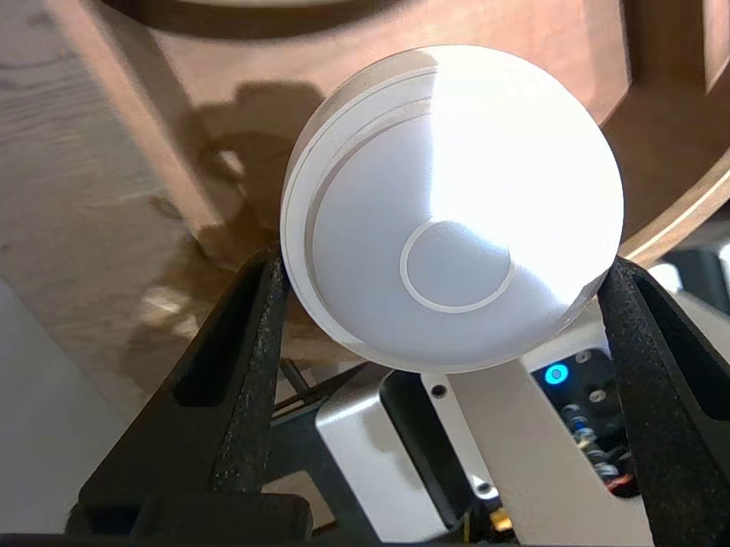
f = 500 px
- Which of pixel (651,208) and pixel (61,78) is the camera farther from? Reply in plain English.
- Pixel (61,78) lies farther out.
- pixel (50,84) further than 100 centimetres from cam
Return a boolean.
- false
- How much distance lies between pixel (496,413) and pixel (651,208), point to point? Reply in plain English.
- Approximately 13.3 centimetres.
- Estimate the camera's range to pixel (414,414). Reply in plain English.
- Pixel (414,414) sits about 35.5 centimetres away.
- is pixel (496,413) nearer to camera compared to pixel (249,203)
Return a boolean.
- true
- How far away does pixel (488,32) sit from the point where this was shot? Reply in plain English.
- Roughly 27.2 centimetres from the viewpoint.
